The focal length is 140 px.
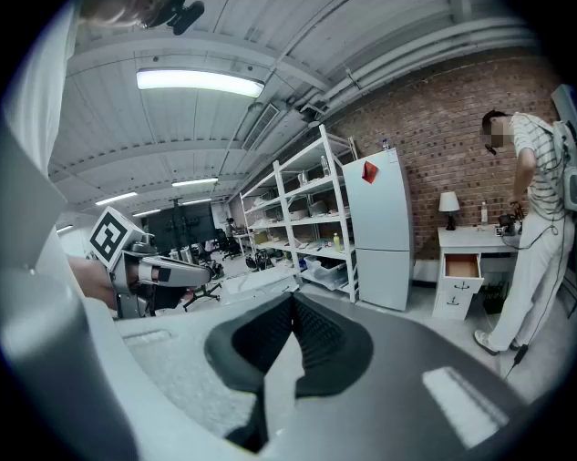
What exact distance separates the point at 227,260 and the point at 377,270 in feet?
15.333

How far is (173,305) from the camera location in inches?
7.17

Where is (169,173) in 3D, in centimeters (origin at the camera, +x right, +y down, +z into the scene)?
(-336.9, -157.6, 298.9)

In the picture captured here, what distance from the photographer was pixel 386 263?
1109mm

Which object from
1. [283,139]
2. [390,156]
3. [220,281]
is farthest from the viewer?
[220,281]

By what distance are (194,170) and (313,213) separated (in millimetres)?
3678

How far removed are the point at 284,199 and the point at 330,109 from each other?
60.19 inches

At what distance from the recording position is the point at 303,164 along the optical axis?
1.995 meters

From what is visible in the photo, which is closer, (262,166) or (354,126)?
(354,126)

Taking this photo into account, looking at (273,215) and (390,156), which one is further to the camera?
(273,215)

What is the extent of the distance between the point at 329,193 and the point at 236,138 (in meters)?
2.298

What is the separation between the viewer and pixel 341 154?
1.781 meters

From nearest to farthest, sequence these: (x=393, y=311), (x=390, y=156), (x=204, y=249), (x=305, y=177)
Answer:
(x=390, y=156), (x=393, y=311), (x=305, y=177), (x=204, y=249)

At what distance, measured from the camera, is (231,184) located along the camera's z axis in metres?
5.381

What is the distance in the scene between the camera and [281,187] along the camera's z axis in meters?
2.077

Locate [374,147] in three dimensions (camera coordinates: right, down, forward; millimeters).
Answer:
(1110, -1076, 1437)

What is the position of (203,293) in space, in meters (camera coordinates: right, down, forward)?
(-1.478, 1.114, 2.080)

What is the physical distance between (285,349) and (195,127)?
3.361 metres

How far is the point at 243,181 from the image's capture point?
487.9 centimetres

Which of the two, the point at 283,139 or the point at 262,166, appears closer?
the point at 283,139

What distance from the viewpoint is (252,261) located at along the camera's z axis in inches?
121.45

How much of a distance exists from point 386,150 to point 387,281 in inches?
47.01

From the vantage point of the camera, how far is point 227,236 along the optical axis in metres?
5.315
